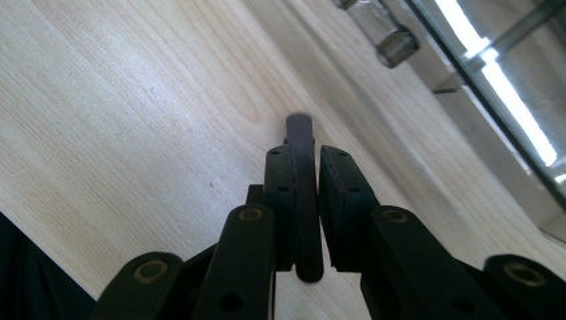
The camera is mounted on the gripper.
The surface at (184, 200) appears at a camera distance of 6.0 in.
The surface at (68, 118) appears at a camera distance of 5.7 in.
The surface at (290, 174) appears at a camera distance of 3.4 in.
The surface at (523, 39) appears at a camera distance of 5.5 in.
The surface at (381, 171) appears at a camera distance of 5.9 in.
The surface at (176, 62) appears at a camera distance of 5.6 in.
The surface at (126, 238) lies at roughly 6.1 in from the camera.
